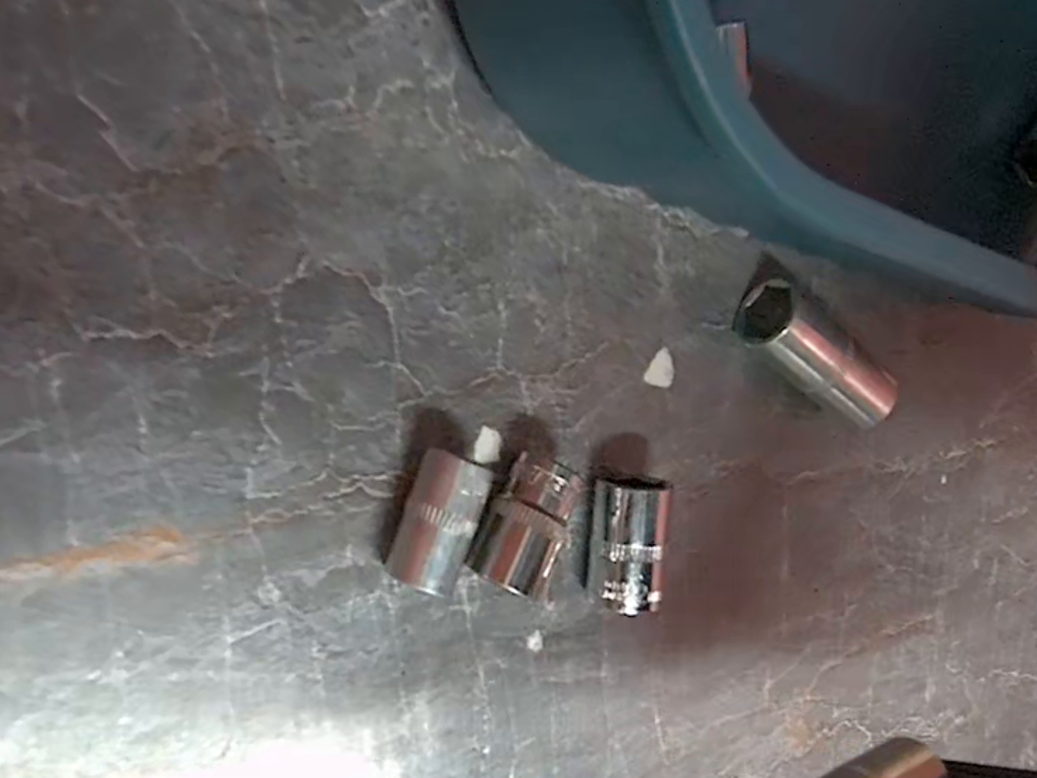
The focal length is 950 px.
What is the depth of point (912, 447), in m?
0.275
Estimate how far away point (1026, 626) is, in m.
0.334
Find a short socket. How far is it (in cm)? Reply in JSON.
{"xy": [534, 509], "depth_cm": 18.3}
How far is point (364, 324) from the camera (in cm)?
17.1
